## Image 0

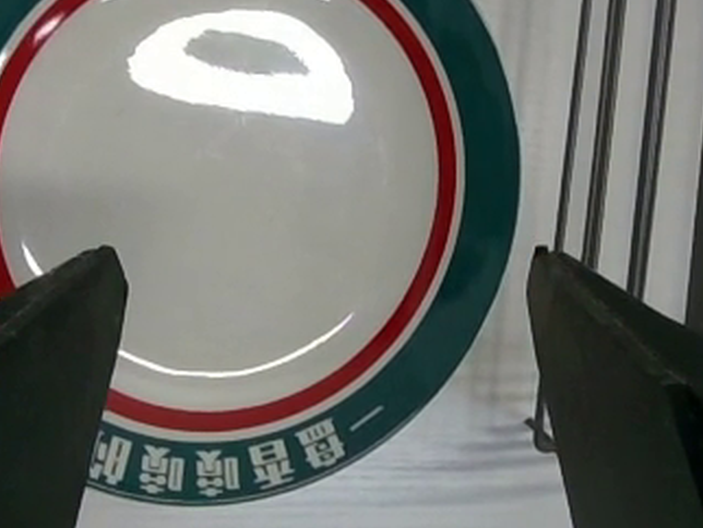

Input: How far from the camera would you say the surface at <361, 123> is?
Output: About 29.5 centimetres.
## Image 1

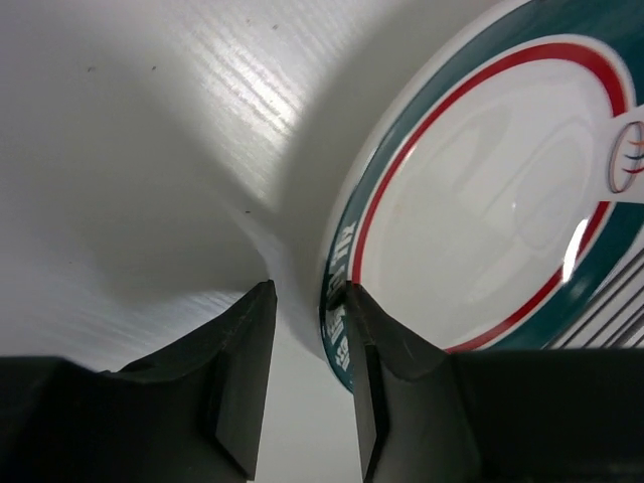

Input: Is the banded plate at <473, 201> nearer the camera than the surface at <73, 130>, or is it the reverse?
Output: The surface at <73, 130>.
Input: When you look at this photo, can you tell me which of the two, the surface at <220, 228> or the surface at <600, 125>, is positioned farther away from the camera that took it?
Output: The surface at <600, 125>.
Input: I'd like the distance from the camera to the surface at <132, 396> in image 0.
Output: About 27.8 centimetres.
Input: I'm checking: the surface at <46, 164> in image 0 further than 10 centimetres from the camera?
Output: Yes.
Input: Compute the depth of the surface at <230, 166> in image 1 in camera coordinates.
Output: About 12.1 centimetres.
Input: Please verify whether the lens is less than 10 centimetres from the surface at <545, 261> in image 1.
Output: No.
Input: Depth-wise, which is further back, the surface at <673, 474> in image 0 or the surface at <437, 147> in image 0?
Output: The surface at <437, 147> in image 0.
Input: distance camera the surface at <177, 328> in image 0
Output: About 28.4 centimetres.
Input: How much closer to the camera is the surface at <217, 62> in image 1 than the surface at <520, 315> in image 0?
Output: 23.8 centimetres.
